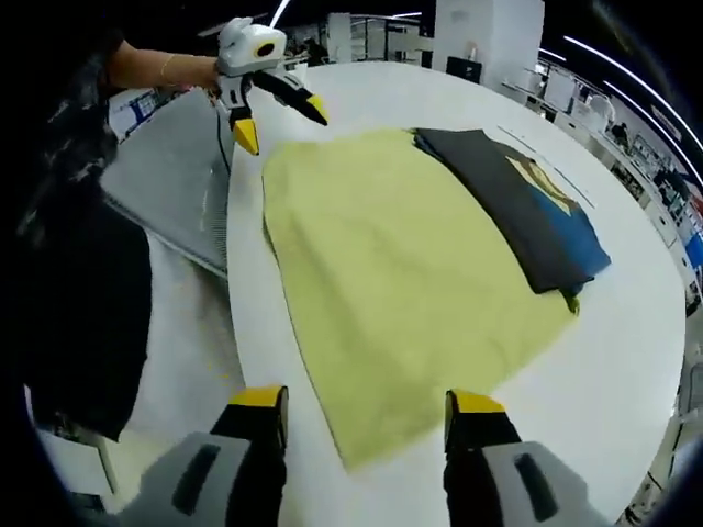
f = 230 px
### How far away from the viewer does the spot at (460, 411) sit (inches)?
3.2

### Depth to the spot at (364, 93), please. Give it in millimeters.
472

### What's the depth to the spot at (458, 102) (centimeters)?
47.3

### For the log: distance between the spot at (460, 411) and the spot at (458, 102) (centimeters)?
73.1

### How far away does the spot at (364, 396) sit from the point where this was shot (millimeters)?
134

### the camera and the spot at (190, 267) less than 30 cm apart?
Yes.

